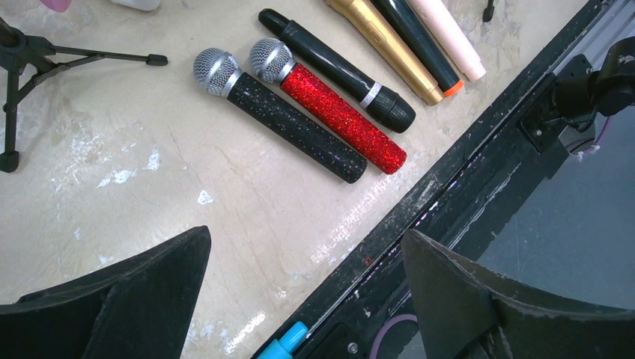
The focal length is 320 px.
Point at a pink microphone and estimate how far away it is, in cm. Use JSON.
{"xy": [435, 15], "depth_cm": 44.9}
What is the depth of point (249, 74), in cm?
40.2
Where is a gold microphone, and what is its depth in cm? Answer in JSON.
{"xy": [417, 82], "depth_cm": 44.9}
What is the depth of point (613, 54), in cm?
43.5
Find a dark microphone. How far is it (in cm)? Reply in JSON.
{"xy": [223, 80], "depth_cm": 35.1}
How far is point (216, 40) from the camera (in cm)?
39.3
